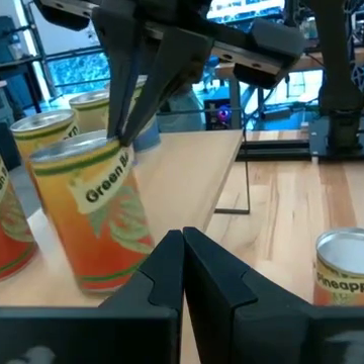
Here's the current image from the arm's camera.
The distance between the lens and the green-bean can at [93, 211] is 20.8 centimetres.
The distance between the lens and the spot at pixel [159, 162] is 43.0 centimetres.
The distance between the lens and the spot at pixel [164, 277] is 7.0 centimetres.
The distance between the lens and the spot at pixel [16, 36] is 389.1 centimetres.
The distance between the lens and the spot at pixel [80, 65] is 455.4 centimetres.
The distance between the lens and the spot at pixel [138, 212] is 23.3 centimetres.
